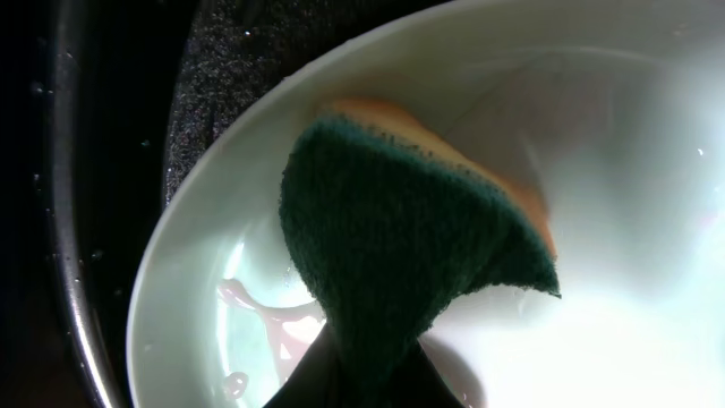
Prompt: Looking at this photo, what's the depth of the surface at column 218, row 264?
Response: 9.2 centimeters

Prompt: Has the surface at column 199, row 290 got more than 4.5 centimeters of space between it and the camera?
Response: yep

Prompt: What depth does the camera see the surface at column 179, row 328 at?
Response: 9.5 centimeters

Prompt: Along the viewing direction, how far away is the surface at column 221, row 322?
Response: 9.7 centimeters

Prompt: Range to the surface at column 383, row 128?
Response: 7.3 centimeters

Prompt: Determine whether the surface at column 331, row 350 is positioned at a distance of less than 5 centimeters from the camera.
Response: nope

